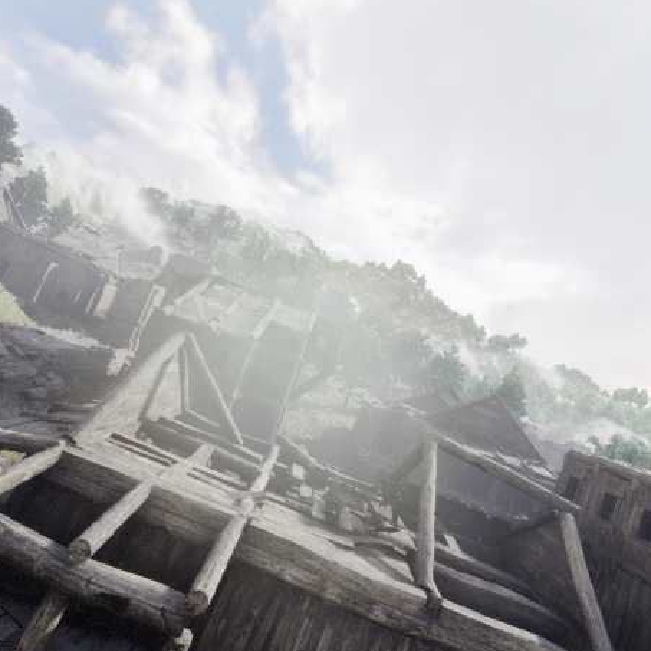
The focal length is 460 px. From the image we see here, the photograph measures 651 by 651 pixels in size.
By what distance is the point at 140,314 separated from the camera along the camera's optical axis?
133 ft

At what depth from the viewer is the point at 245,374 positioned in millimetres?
26318

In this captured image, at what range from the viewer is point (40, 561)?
8.63m

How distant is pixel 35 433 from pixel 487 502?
75.7 feet

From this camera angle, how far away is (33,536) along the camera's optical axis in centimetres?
887

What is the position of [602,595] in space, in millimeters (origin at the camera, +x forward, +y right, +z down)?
(15479, 9237, 8911)

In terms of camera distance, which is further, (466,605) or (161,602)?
(466,605)

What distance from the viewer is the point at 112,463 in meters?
11.3

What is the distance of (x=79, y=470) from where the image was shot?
11013 millimetres

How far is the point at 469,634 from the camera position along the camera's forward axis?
34.6 ft

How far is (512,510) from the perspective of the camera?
26.6 meters

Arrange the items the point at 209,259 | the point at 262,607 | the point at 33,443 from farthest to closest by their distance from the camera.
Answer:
1. the point at 209,259
2. the point at 33,443
3. the point at 262,607

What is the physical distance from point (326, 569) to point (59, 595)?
17.1 feet

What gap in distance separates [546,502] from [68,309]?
4558 centimetres

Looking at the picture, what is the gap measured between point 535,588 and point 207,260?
5768cm

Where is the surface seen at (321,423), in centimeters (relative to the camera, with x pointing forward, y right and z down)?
(4083, -23, 842)

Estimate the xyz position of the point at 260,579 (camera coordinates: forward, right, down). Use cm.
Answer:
(1072, -139, 561)

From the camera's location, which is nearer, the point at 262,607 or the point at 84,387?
the point at 262,607

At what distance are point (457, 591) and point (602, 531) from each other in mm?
7454

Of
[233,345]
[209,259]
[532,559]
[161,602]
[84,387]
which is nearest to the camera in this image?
[161,602]

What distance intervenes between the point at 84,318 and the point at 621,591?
157 ft

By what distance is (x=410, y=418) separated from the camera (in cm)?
3121

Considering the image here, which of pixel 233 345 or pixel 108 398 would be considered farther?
pixel 233 345
